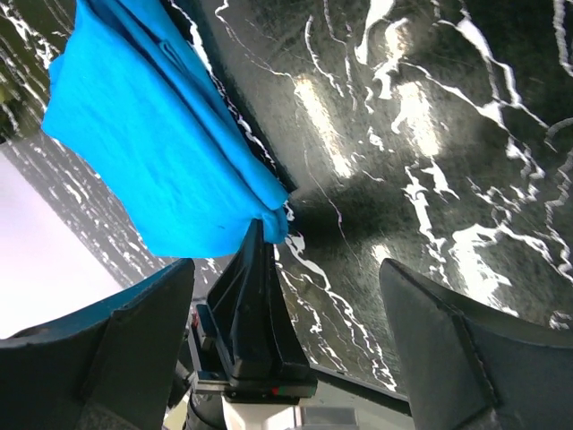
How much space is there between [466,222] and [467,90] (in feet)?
0.235

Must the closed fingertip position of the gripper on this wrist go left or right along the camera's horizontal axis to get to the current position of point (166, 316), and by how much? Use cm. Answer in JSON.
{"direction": "left", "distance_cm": 3.9}

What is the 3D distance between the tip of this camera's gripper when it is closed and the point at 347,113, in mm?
90

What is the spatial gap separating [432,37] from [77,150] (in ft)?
1.154

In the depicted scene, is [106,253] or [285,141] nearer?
[285,141]

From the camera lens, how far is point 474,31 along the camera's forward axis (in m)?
0.132

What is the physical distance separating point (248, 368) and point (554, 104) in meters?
0.198

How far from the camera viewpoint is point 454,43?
0.453 feet

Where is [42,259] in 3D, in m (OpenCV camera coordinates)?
(-0.556, 0.091, 0.779)

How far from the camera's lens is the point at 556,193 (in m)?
0.151

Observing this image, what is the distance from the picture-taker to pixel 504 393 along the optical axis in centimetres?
6.4

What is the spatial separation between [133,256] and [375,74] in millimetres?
569

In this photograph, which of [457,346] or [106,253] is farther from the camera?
[106,253]

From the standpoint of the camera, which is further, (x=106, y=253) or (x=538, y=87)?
(x=106, y=253)

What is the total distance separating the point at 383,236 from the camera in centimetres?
22.9

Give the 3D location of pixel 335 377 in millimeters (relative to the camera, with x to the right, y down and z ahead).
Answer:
(56, 197, 432)

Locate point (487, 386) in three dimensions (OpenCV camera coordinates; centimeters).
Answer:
(4.0, 3.4, 7.0)

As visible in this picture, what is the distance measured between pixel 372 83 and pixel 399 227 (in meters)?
0.090

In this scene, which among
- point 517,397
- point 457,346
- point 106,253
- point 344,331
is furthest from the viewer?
point 106,253

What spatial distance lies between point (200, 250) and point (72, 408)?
0.278 m

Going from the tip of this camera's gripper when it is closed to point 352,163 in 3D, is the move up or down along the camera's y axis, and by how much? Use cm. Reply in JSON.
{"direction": "up", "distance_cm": 5.2}

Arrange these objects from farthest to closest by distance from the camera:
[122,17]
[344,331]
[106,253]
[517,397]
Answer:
1. [106,253]
2. [344,331]
3. [122,17]
4. [517,397]

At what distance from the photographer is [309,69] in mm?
183

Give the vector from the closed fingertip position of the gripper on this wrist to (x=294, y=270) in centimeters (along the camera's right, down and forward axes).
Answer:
(0.5, 2.8, 17.4)

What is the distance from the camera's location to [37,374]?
0.057 m

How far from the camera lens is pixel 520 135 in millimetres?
145

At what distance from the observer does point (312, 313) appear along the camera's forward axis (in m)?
0.356
